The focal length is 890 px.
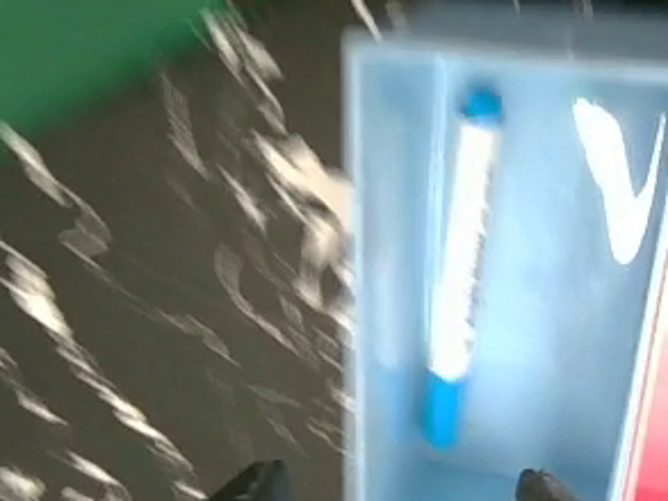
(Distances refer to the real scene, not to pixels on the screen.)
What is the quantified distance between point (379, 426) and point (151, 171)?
0.121m

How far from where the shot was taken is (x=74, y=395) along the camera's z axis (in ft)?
1.213

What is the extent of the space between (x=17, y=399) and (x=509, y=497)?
0.212 meters

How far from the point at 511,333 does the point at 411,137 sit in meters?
0.077

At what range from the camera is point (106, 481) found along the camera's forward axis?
0.386 m

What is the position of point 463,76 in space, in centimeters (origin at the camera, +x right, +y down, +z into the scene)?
(3.9, -5.1, 26.7)

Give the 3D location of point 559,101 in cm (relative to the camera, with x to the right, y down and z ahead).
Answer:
(6.6, -4.3, 26.1)

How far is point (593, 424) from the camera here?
0.296 meters

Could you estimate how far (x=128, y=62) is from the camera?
225 mm

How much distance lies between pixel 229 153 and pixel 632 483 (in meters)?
0.167

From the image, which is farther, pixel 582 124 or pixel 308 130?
pixel 308 130

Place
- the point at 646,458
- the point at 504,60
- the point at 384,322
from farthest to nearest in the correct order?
the point at 646,458
the point at 384,322
the point at 504,60

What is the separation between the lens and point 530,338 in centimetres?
29.3

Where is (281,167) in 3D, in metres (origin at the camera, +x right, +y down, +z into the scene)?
(-0.016, -0.027, 0.299)

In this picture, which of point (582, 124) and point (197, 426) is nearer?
point (582, 124)

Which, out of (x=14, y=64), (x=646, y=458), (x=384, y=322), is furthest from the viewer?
(x=646, y=458)

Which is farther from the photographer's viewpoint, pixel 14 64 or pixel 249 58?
pixel 249 58

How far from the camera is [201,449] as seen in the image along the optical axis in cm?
36.2

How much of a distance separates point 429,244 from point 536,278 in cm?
3.6

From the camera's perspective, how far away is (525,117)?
26.6 centimetres

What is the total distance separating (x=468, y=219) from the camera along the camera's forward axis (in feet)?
0.903

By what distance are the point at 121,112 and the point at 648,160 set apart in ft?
0.561

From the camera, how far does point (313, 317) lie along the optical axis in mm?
319
